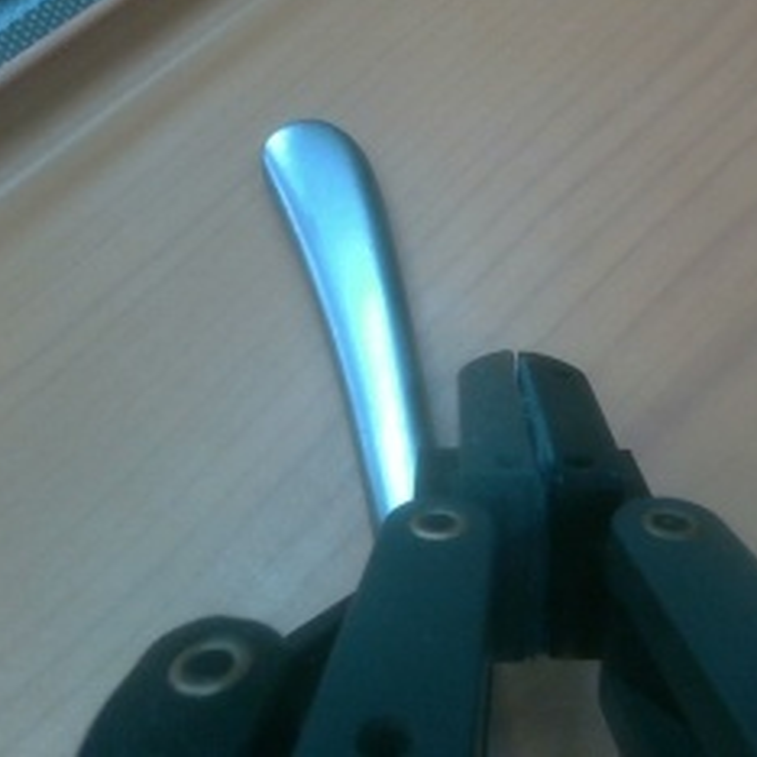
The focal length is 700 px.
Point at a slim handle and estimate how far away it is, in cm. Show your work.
Position in the image: (318, 176)
Endpoints: (327, 326), (401, 304)
Apparent span = sqrt((401 - 327)**2 + (326 - 304)**2) = 77 px
True span ~ 1.3 cm
Depth = focal length * true span / apparent span = 700 * 1.3 / 77 = 11.8 cm
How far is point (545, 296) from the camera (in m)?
0.125
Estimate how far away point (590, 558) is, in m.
0.076
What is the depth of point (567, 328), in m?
0.123
